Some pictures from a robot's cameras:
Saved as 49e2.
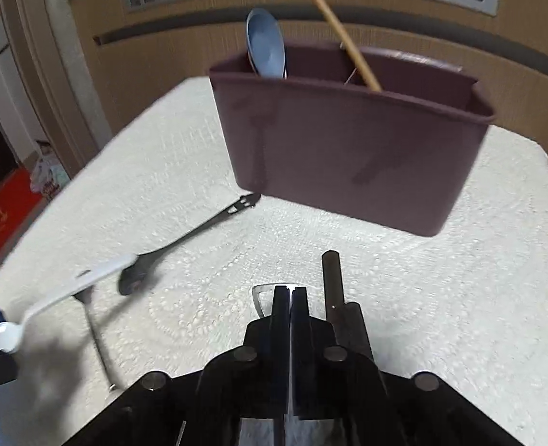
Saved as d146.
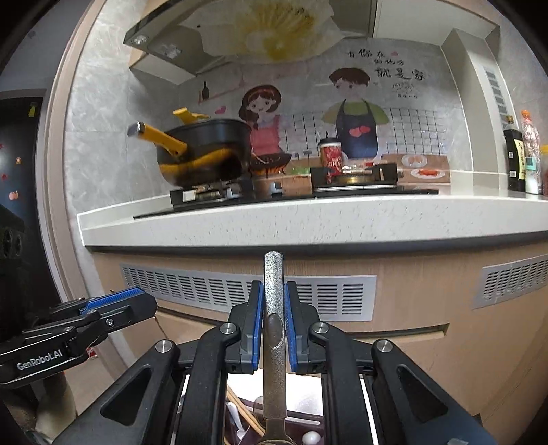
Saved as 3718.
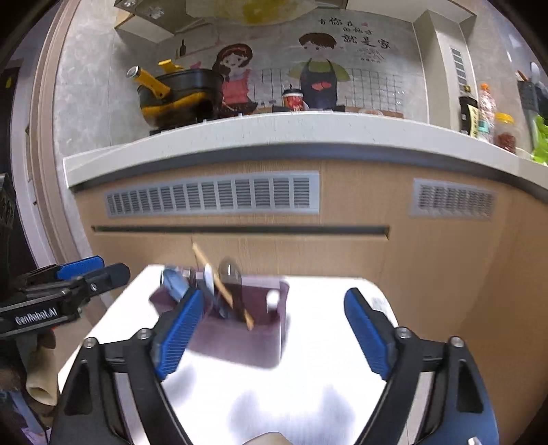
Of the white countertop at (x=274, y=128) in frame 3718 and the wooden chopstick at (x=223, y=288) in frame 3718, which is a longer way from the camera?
white countertop
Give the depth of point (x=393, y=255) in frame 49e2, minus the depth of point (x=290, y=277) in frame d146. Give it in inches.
-4.3
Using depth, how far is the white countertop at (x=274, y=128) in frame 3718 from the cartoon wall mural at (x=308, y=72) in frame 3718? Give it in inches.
26.7
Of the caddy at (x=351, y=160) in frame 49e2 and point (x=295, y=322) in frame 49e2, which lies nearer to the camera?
point (x=295, y=322) in frame 49e2
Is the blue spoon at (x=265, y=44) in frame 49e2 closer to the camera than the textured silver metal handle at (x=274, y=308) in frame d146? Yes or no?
No
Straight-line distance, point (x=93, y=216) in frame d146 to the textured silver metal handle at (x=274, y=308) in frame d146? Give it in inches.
29.0
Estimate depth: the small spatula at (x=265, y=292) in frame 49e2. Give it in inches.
7.3
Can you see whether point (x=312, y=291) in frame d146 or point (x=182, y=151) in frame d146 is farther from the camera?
point (x=182, y=151) in frame d146
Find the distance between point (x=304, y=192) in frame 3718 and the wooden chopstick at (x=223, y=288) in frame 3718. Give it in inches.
8.9
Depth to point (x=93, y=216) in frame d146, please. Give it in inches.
20.4
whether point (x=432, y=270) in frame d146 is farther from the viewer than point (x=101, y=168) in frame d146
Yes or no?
No
